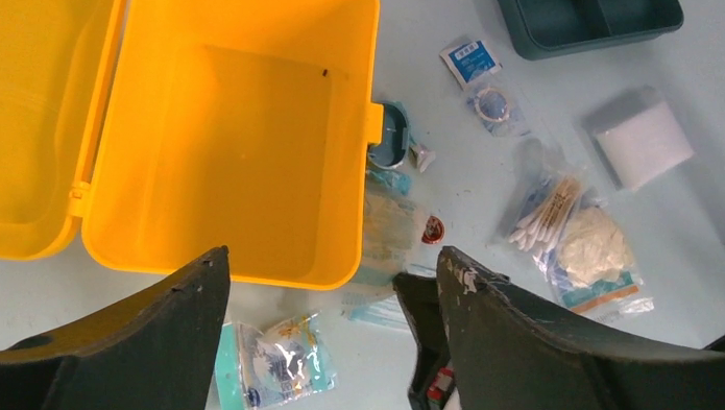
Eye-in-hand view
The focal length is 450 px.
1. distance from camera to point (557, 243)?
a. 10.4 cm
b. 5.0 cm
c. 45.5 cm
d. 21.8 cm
c
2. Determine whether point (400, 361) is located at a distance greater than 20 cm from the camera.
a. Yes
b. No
a
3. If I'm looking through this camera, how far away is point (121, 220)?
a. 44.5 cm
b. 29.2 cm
b
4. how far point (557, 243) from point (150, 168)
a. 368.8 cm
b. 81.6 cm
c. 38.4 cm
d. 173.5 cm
c
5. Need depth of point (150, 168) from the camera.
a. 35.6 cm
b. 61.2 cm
a
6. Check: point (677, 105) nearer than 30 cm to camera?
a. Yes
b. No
b
